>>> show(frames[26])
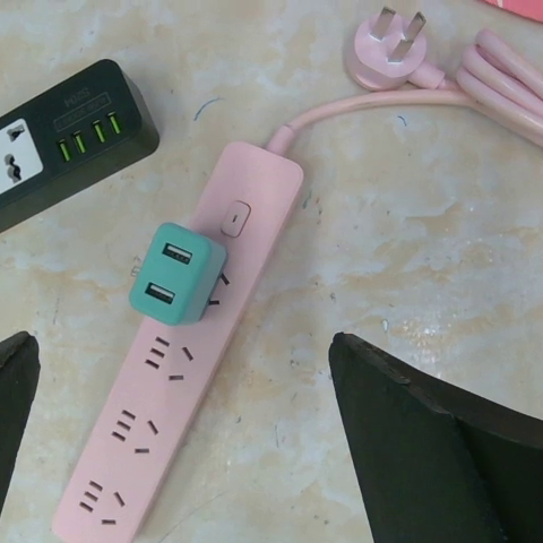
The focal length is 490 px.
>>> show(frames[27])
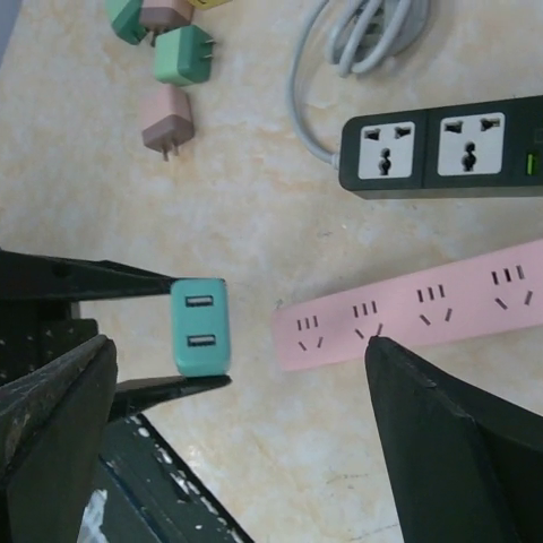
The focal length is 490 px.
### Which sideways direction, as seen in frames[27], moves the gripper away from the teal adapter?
Right.

